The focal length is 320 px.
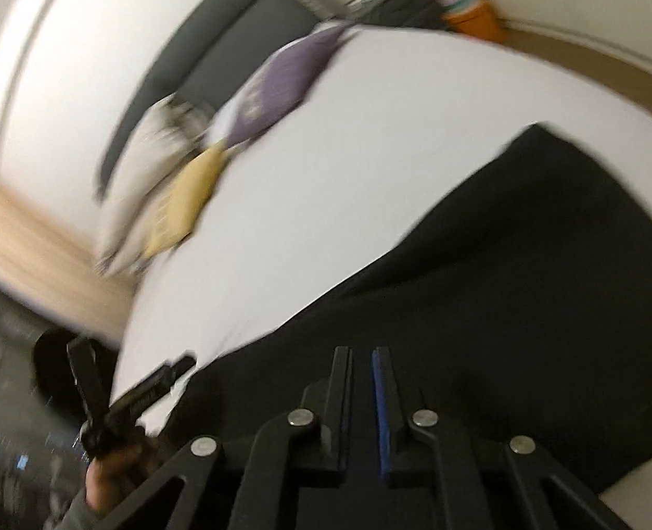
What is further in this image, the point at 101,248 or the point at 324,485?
the point at 101,248

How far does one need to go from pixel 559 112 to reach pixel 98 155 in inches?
102.62

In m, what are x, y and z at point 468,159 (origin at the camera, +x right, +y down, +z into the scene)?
(0.118, -0.089, 0.237)

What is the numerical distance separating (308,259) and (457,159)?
7.48 inches

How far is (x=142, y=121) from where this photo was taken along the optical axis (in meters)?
1.37

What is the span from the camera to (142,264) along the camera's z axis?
5.488 feet

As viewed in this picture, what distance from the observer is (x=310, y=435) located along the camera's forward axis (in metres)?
0.08

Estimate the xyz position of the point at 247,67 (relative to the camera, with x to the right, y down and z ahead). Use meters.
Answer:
(-0.475, -1.122, 1.533)

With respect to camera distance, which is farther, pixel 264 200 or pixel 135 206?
pixel 135 206

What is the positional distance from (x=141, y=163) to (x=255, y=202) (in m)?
1.11

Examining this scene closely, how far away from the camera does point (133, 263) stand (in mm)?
1609

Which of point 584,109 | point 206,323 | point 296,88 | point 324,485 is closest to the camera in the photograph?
point 324,485

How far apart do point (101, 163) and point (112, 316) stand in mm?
1134

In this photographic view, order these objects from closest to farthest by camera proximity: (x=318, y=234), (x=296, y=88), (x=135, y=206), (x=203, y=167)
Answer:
(x=318, y=234)
(x=296, y=88)
(x=203, y=167)
(x=135, y=206)

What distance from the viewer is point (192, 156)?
140.2cm

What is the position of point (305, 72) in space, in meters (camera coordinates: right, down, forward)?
(-0.069, -0.541, 0.779)

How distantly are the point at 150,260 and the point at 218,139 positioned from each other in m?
0.84

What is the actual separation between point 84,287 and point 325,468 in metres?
2.66

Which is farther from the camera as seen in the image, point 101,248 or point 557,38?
point 101,248

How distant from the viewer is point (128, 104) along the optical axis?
1658mm

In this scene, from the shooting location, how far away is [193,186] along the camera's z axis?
1.00 meters

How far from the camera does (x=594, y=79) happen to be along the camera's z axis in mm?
637

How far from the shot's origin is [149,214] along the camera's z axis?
1.45 meters
